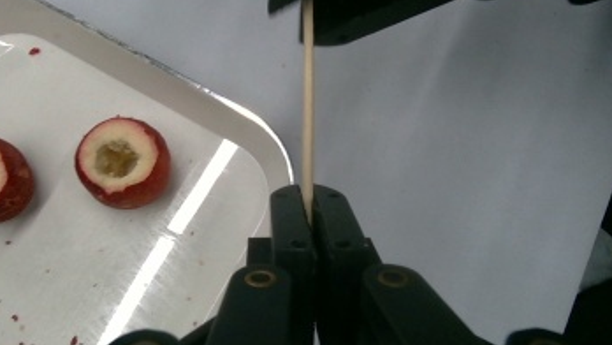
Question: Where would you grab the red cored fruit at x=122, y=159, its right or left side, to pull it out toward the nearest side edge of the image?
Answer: left

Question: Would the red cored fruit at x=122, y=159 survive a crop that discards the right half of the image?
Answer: yes

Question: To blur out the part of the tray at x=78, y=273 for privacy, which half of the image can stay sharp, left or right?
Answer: right

